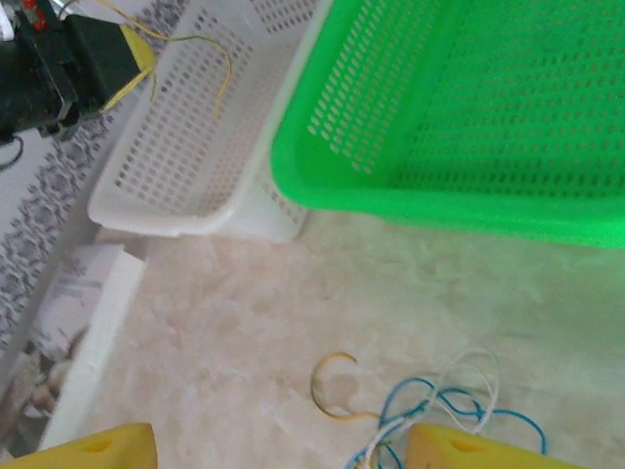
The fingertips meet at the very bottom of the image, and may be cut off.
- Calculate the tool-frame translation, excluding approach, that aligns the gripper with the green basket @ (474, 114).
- 14.7 cm to the right; 3.8 cm up.
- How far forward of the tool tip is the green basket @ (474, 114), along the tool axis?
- About 28.3 cm.
